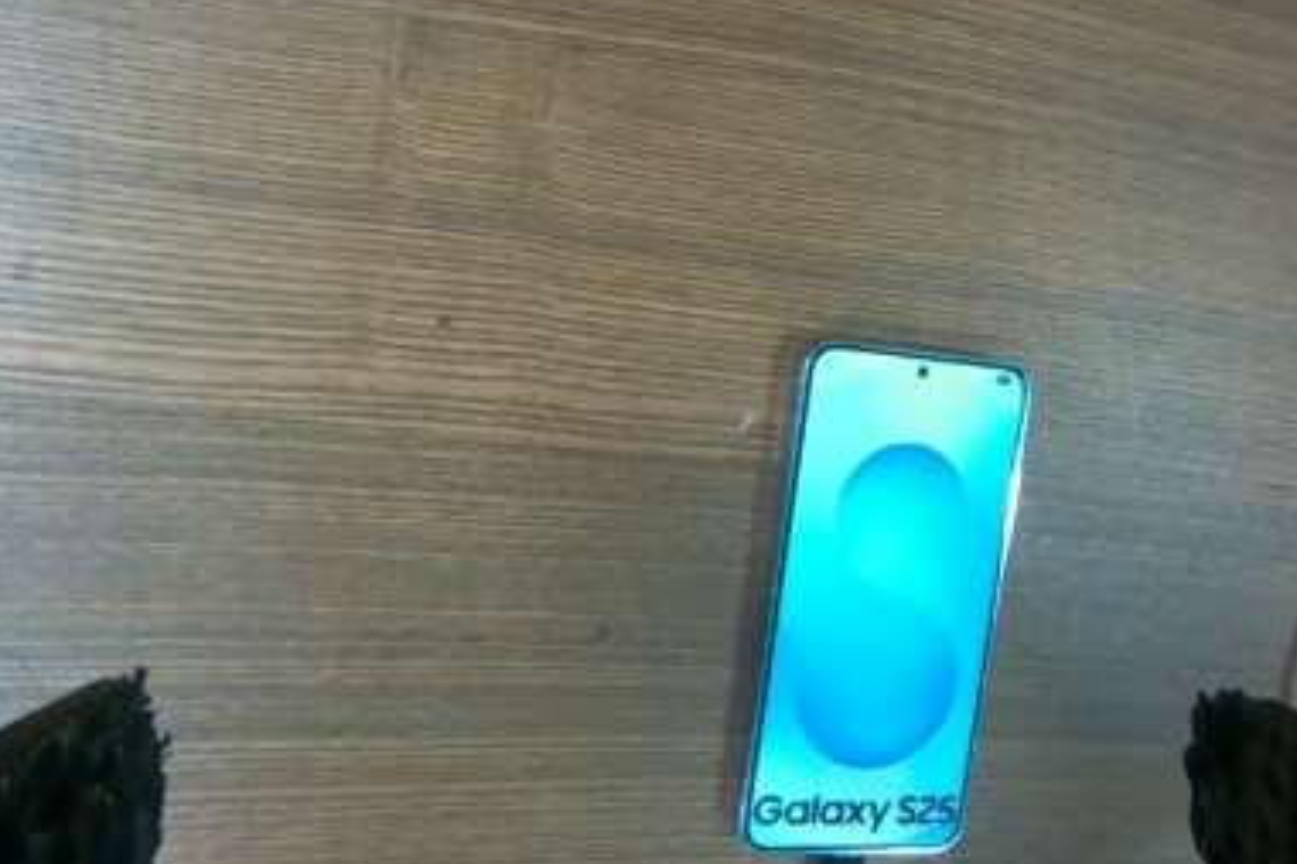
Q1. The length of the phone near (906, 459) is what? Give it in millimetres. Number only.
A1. 145

